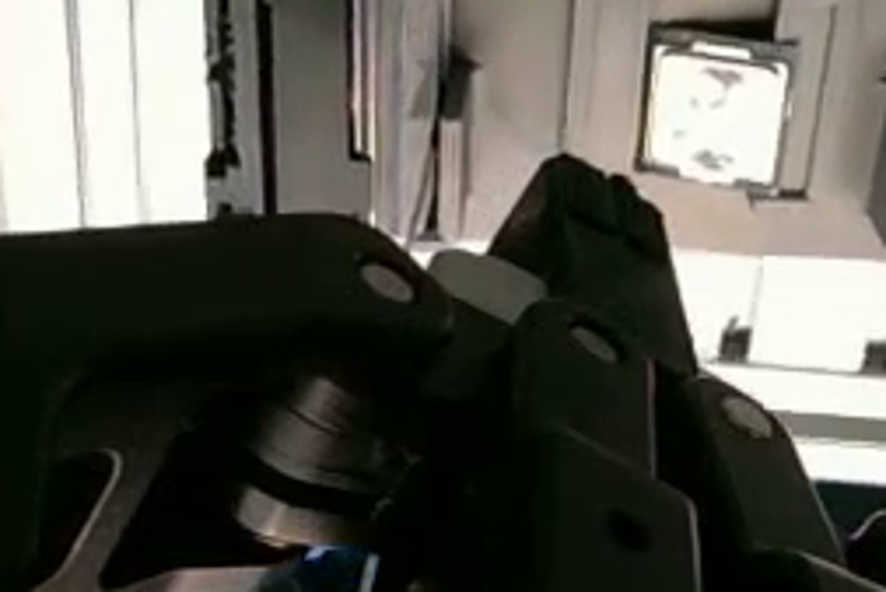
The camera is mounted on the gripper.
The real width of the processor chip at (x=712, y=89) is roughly 0.033 metres.
